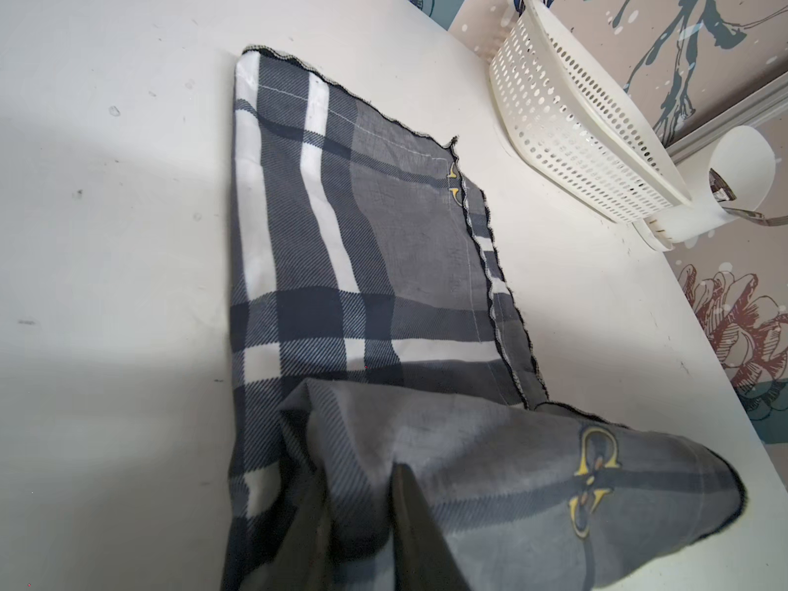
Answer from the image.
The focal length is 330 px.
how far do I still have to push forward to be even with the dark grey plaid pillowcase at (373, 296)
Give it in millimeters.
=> Something like 96 mm.
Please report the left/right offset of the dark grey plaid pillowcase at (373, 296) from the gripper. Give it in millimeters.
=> Roughly 3 mm to the right.
